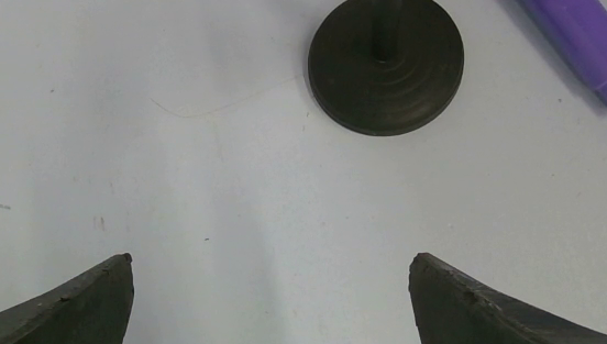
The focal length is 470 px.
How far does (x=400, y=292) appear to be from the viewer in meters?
0.314

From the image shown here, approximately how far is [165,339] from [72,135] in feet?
0.600

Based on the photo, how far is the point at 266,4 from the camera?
0.383 meters

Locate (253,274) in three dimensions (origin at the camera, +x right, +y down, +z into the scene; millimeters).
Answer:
(-36, 73, 330)

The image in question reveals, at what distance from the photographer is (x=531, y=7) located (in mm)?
336

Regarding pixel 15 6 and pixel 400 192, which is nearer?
pixel 400 192

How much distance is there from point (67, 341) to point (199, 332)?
0.242 m

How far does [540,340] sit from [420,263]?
60mm

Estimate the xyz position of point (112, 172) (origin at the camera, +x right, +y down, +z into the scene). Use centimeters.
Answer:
(-15.1, 0.0, 36.6)

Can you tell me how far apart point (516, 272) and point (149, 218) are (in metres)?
0.260

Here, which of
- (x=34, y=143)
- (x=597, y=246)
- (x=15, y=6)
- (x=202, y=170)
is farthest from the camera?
(x=15, y=6)

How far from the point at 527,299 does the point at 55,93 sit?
1.284ft

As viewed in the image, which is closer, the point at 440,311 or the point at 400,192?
the point at 440,311

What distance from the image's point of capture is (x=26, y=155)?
381 mm

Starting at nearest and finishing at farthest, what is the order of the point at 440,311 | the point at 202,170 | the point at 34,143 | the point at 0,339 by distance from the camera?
the point at 0,339
the point at 440,311
the point at 202,170
the point at 34,143

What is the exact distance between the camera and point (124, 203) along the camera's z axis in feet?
1.174

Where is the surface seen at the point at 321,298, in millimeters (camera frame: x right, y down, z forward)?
(12, 87, 320)

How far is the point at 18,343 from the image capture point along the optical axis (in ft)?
0.257

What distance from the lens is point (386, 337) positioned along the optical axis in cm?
30.8

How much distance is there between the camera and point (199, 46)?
0.382 meters

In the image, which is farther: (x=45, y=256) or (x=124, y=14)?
(x=124, y=14)

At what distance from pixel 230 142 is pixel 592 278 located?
25.9cm

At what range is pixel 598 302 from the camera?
29.7 cm
